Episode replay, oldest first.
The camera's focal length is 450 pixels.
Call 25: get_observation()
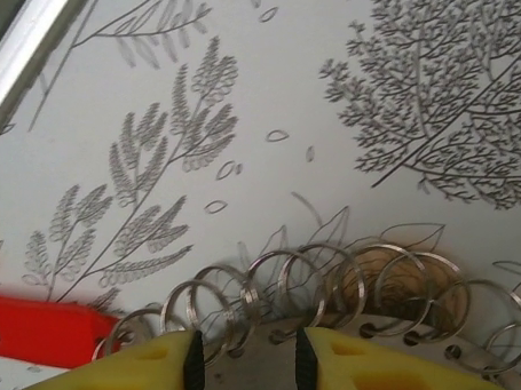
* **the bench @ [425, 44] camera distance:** 4.3 in
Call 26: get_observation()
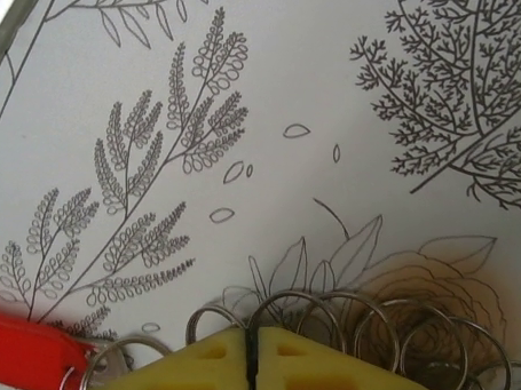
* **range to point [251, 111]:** 3.7 in
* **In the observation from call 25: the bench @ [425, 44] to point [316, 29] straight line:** 1.0 in
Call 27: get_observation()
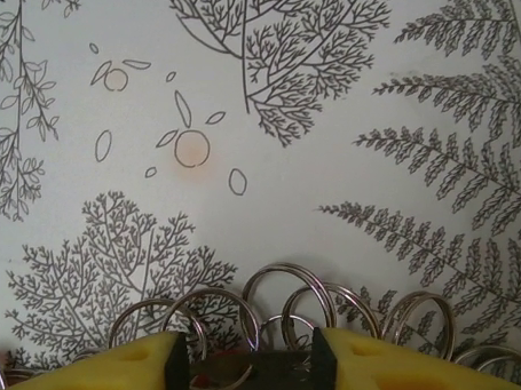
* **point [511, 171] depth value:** 4.1 in
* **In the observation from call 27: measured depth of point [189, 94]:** 4.2 in
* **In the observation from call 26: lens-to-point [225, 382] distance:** 2.7 in
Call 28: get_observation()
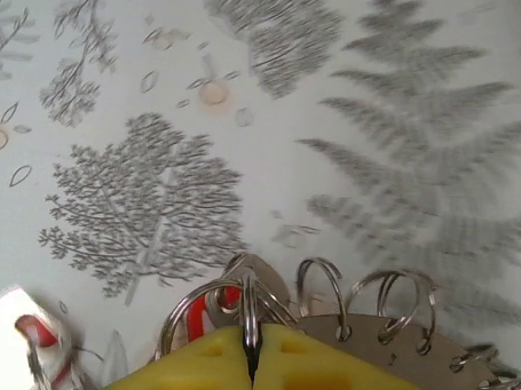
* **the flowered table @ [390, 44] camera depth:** 6.9 in
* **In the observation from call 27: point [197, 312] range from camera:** 4.3 in
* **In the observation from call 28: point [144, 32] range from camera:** 6.1 in
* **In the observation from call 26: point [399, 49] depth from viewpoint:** 3.5 in
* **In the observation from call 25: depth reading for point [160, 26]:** 4.4 in
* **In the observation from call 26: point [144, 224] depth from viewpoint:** 4.0 in
